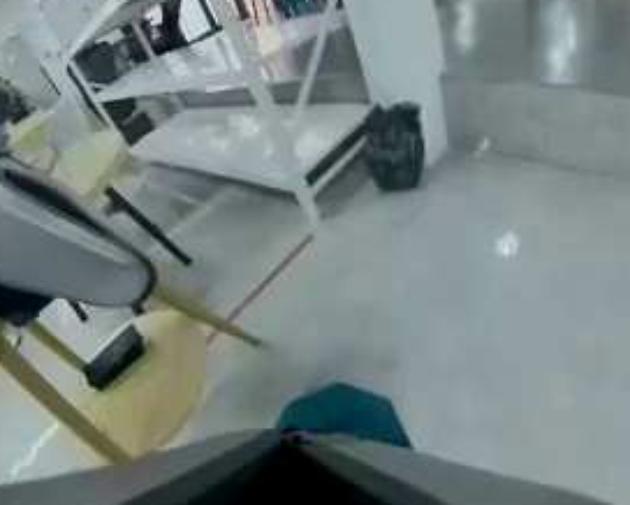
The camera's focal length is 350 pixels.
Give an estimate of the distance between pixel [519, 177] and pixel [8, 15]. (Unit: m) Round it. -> That's roughly 5.79 m.
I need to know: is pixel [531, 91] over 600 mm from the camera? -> Yes.
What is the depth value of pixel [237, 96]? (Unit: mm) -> About 2188 mm from the camera.
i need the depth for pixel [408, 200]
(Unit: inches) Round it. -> The depth is 52 in.
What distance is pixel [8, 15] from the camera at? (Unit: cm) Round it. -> Roughly 300 cm from the viewpoint.
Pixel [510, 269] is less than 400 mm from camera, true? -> No.
